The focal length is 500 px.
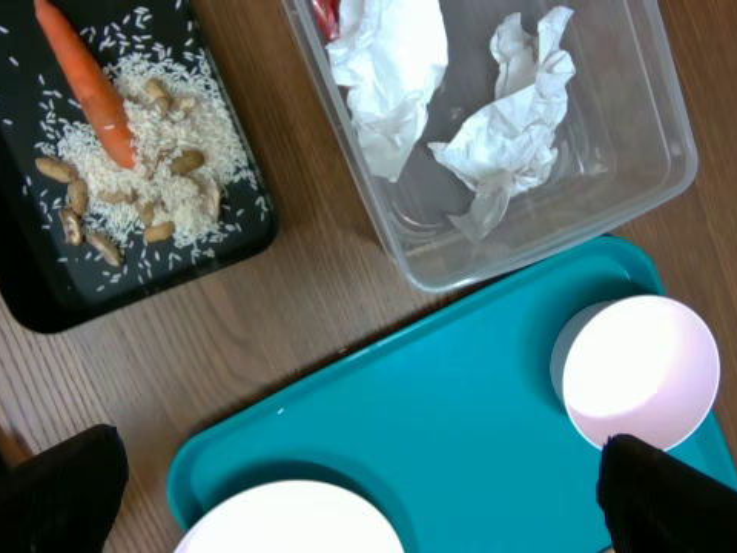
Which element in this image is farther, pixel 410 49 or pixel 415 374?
pixel 415 374

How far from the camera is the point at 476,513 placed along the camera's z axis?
41.0 centimetres

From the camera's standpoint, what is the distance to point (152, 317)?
36.5 centimetres

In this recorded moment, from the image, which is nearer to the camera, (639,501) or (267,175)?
(639,501)

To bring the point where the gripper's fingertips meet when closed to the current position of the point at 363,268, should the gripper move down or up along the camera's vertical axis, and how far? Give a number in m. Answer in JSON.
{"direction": "up", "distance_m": 0.040}

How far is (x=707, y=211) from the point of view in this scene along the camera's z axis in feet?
1.32

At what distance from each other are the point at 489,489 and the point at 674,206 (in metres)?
0.27

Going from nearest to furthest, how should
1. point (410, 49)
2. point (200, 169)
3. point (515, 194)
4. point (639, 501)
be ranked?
point (639, 501), point (410, 49), point (200, 169), point (515, 194)

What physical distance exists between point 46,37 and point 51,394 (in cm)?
25.1

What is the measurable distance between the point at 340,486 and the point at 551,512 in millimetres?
182

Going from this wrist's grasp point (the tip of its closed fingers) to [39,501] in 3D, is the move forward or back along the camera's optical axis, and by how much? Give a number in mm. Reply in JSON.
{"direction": "back", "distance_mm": 25}

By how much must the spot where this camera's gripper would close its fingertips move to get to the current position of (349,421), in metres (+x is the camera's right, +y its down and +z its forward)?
(-0.014, 0.079, 0.295)

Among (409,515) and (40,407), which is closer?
(40,407)

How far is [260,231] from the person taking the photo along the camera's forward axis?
36.6 centimetres

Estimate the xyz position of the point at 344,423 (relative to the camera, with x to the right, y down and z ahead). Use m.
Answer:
(-0.019, 0.115, 0.390)

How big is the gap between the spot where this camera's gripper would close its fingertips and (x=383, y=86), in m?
0.27

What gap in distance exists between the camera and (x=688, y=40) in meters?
0.39

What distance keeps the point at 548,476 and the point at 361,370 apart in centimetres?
18.4

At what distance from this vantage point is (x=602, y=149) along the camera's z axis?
0.37m

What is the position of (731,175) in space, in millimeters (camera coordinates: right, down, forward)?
(294, -81, 402)

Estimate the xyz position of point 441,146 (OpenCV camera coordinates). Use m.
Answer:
(0.051, -0.091, 0.349)

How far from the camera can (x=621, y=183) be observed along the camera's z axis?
342mm

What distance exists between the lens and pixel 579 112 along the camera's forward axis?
1.203ft

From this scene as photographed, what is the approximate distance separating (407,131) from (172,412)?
0.878 ft

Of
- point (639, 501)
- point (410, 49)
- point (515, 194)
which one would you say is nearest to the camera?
point (639, 501)

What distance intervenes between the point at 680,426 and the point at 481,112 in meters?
0.28

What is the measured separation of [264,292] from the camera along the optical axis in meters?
0.37
